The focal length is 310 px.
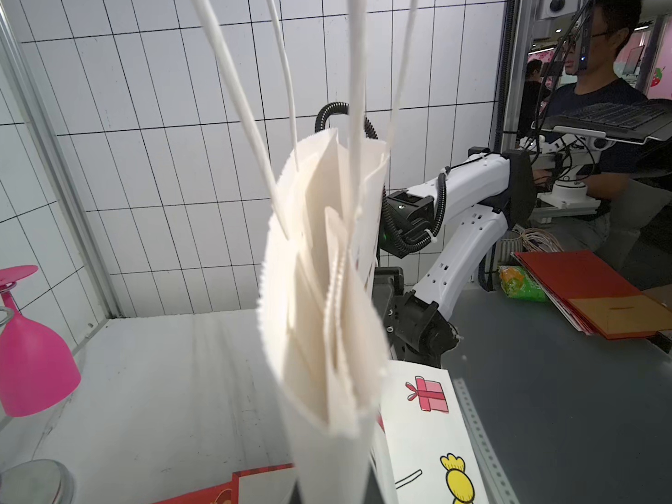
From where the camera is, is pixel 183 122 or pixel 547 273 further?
pixel 547 273

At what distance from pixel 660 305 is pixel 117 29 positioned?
1106mm

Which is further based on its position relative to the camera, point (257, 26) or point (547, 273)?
point (547, 273)

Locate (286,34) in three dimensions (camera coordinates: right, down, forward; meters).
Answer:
(-0.093, -0.385, 0.570)

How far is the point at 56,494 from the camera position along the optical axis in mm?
348

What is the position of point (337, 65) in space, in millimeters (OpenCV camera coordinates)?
(3, -345, 601)

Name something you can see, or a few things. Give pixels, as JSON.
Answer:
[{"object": "folded paper", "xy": [321, 278]}]

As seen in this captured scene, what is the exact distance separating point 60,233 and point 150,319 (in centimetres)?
32.3

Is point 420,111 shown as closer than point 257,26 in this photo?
No

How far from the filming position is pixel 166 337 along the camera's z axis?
22.63 inches

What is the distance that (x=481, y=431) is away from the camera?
0.407m

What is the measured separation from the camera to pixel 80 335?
1.876 feet

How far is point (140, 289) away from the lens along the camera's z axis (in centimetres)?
68.2

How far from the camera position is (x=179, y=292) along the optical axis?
0.676m

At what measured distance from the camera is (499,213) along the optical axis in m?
0.450

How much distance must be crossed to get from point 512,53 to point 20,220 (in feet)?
3.320

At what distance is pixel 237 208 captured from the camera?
0.707m

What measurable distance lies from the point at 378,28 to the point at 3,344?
735 millimetres
